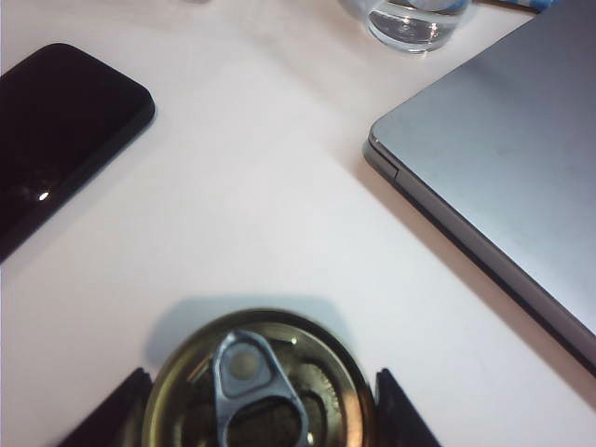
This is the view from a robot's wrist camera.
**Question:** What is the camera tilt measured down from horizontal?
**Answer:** 62°.

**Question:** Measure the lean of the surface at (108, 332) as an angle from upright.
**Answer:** 90°.

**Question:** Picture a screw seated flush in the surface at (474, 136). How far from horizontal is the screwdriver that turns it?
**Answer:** 90°.

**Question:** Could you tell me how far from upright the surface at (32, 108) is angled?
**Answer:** 89°.

